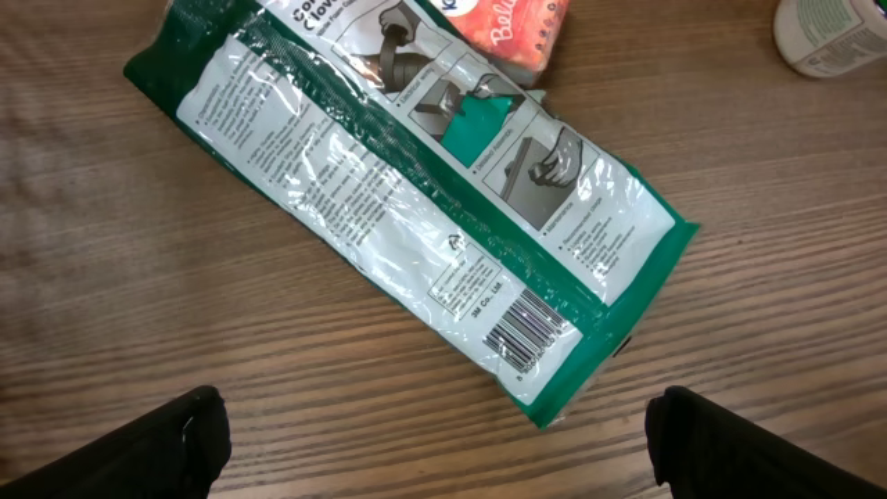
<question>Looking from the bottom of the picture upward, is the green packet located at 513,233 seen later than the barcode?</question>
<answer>yes</answer>
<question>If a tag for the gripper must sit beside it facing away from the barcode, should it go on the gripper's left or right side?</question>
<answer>left</answer>
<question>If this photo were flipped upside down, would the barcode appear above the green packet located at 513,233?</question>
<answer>yes</answer>
